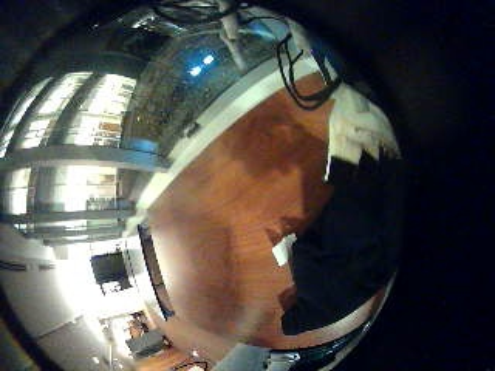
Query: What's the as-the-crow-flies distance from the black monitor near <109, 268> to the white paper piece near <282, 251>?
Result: 518.3 centimetres.
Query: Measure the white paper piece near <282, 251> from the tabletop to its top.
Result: 3.3 centimetres.
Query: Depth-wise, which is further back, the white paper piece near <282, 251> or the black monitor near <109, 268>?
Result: The black monitor.
